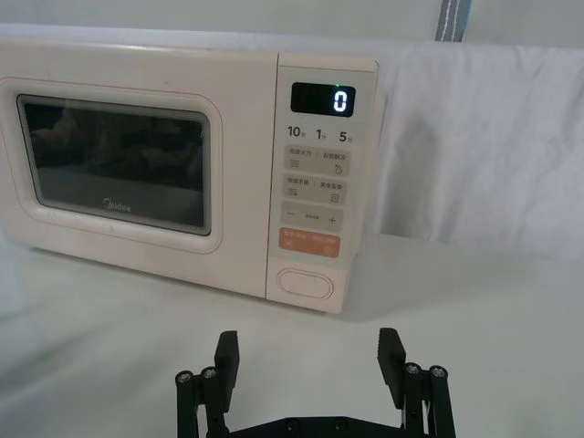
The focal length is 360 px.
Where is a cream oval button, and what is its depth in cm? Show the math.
Position in the image: (305, 283)
Edges: (277, 278), (333, 288)
Size in pixels = √((333 - 277)² + (288 - 278)²) = 57 px
Actual size ≈ 5.7 cm
Distance from the camera = focal length × actual size / size in pixels = 360 × 5.7 / 57 = 36.0 cm
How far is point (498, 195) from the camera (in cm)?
61.1
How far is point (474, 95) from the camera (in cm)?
56.9
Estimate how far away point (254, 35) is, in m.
0.600
